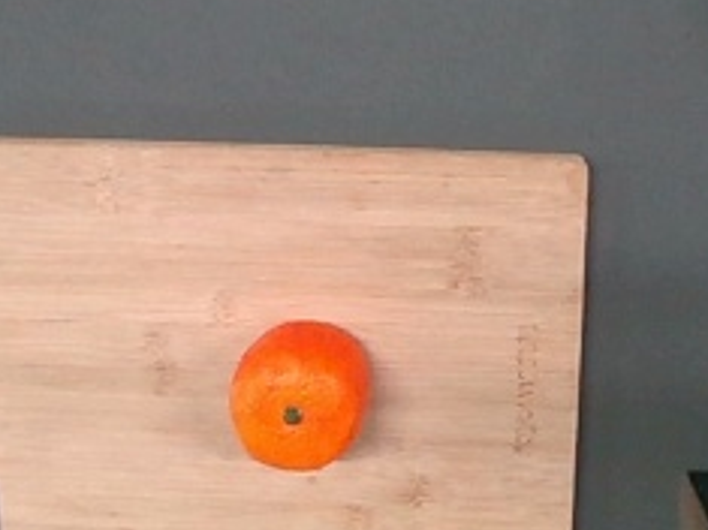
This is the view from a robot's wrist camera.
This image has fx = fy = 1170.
1. If the left arm grips the orange located at (299, 395) across its width and the right arm grips the cutting board located at (112, 275) the same way, which arm's gripper is open wider, right arm or left arm?
right arm
2. If one were laid flat on top of the other, which could completely hide the other from above, the orange located at (299, 395) or the cutting board located at (112, 275)?
the cutting board
